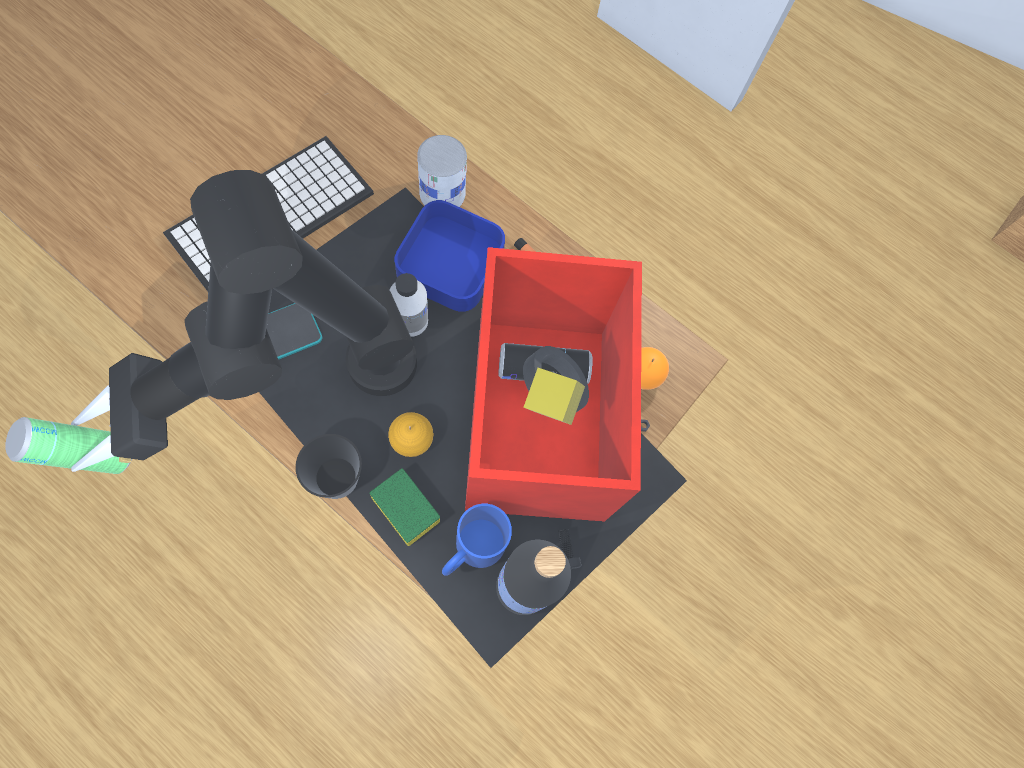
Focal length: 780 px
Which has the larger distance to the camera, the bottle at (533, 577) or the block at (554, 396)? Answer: The block.
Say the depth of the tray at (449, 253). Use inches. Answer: 48.7 in.
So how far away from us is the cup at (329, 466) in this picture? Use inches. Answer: 43.6 in.
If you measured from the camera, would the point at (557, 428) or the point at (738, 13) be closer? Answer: The point at (557, 428).
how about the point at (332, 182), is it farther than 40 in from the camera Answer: Yep.
